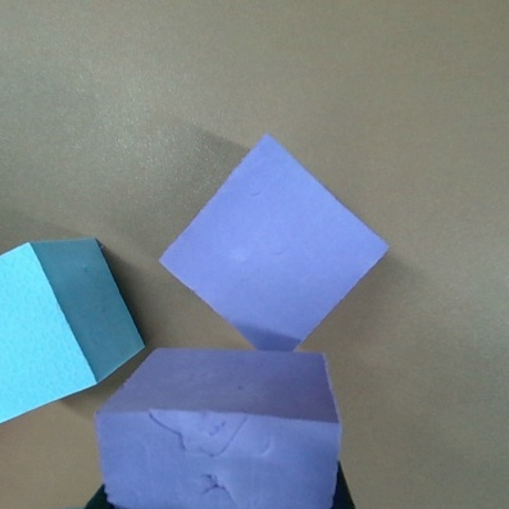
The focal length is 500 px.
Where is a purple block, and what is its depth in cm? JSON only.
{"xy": [273, 250], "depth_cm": 17.9}
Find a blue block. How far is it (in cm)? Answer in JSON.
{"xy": [22, 332], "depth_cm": 19.1}
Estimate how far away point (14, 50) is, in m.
0.231
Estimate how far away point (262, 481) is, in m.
0.122
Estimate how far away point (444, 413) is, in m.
0.248
